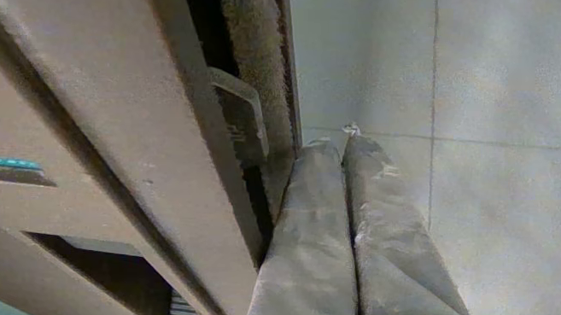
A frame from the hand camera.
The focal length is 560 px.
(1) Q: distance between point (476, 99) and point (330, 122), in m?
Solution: 0.36
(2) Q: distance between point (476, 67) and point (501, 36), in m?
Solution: 0.12
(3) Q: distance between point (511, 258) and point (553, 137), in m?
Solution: 0.31
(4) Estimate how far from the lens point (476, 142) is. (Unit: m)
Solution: 1.27
